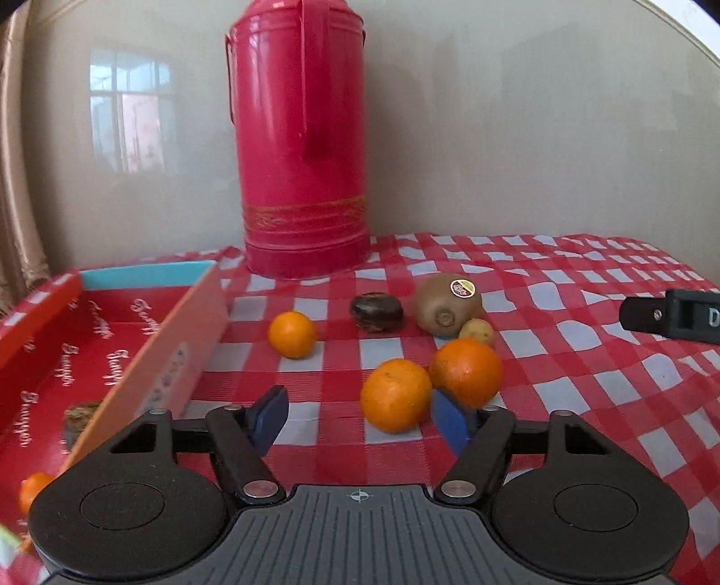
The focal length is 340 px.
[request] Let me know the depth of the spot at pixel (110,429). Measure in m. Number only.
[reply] 0.108
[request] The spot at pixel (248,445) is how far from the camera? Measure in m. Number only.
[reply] 0.078
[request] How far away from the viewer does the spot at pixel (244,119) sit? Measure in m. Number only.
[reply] 0.282
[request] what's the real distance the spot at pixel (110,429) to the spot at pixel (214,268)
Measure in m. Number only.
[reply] 0.153
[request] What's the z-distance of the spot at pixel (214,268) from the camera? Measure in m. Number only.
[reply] 0.237
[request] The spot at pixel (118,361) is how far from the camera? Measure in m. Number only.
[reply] 0.219
